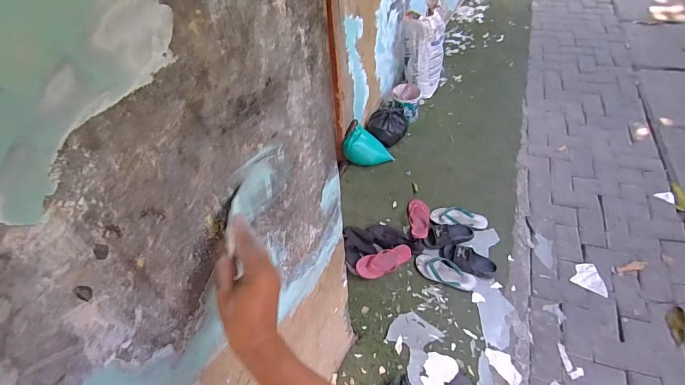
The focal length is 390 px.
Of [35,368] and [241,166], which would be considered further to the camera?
[241,166]

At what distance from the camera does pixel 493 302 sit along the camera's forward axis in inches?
62.07

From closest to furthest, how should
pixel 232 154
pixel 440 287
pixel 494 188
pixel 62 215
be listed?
pixel 62 215 < pixel 232 154 < pixel 440 287 < pixel 494 188

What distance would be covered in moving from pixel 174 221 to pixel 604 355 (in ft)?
5.530

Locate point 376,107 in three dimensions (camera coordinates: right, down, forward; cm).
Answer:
(20.5, -51.6, 236.6)

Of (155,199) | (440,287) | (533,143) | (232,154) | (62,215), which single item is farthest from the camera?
(533,143)

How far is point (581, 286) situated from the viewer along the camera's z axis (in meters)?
1.673

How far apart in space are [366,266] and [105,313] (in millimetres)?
1281

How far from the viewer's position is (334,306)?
112.1 cm

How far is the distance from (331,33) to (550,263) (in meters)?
1.369

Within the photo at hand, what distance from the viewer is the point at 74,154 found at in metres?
0.305

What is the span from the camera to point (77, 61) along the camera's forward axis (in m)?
0.283

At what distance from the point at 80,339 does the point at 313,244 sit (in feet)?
1.622

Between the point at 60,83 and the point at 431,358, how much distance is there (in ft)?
4.750

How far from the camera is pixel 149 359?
1.526 feet

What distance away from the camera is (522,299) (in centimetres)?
161.3

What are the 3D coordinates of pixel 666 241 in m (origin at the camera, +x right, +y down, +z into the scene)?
(1.433, 0.219, 1.764)

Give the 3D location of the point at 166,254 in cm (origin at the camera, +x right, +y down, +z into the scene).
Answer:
(-20.0, 7.0, 43.3)

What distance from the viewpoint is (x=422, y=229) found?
5.828 ft

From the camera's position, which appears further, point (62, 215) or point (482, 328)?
point (482, 328)

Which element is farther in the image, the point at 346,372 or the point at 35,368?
the point at 346,372

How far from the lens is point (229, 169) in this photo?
0.484 m

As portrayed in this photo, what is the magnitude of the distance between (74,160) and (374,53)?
1.989 meters
